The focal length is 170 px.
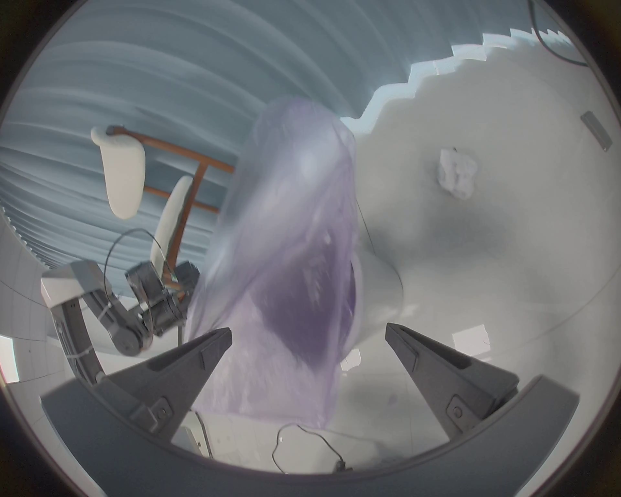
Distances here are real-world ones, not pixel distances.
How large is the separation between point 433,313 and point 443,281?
68 millimetres

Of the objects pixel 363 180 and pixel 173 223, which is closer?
pixel 173 223

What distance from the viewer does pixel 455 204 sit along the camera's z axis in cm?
27.8

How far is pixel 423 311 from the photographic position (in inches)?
11.42

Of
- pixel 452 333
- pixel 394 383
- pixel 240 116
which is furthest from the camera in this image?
pixel 240 116

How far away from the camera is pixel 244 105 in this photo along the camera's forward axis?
42.7 cm

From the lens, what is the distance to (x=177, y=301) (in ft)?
0.839

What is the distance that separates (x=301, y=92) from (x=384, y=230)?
0.534 meters

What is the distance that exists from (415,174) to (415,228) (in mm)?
141

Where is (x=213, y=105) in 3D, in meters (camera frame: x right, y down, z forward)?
(-0.319, -0.474, 0.408)

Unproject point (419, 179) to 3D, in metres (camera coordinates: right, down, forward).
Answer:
(0.267, -0.168, 0.346)

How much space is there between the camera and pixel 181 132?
0.434 meters

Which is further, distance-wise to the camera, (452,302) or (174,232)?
(174,232)

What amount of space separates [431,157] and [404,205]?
0.144m

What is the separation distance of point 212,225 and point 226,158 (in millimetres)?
443

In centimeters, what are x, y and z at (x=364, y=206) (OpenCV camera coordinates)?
(15.4, -11.8, 45.2)

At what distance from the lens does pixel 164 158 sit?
0.477 meters

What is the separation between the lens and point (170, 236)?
33.3 centimetres

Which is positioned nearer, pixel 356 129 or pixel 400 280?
pixel 400 280

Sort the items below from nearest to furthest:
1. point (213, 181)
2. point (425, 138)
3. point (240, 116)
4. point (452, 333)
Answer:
point (452, 333) < point (425, 138) < point (240, 116) < point (213, 181)

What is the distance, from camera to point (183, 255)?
1.142m

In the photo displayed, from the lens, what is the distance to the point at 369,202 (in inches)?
17.33

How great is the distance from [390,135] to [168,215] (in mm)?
651
